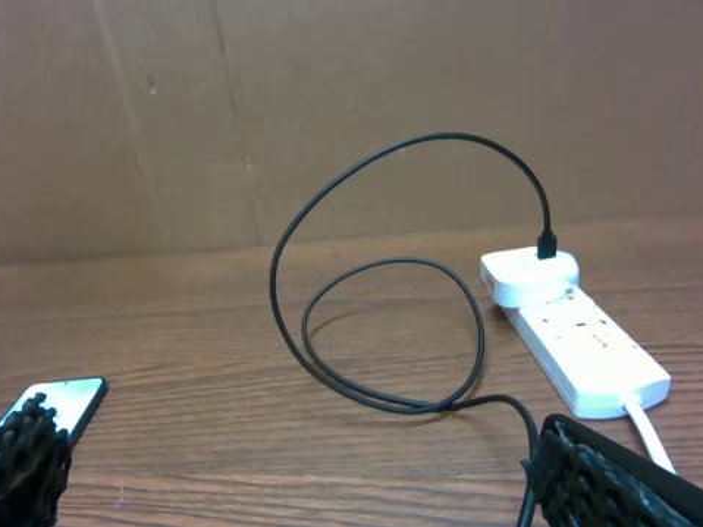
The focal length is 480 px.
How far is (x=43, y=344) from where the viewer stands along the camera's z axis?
47.5 cm

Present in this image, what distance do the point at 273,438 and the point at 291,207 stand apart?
13.89 inches

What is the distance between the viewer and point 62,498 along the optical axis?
30.0cm

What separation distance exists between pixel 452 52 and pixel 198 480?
488 millimetres

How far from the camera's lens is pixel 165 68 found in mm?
551

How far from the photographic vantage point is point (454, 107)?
561mm

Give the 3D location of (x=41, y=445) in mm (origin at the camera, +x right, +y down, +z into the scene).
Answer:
(-55, 32, 79)

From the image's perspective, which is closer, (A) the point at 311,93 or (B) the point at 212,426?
(B) the point at 212,426

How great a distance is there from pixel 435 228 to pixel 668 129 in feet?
0.900

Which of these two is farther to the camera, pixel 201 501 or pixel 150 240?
pixel 150 240

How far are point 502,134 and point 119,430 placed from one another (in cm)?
50.2

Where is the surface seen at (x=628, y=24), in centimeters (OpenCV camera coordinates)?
(28.5, -24.8, 51.6)

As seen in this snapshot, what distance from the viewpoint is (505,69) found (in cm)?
54.0

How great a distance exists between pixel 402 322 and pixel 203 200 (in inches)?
13.15

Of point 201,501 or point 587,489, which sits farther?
point 201,501

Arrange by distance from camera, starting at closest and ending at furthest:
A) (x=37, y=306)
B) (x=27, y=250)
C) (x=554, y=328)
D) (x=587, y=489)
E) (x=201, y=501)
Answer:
1. (x=587, y=489)
2. (x=201, y=501)
3. (x=554, y=328)
4. (x=37, y=306)
5. (x=27, y=250)

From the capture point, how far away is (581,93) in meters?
0.548

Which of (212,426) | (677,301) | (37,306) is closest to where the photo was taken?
(212,426)

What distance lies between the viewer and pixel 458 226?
626 mm

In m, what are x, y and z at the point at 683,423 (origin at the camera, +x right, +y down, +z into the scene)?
(0.210, 0.102, 0.321)

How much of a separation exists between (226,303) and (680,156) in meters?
0.539

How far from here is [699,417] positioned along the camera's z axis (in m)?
0.324

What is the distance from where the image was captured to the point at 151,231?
653 mm
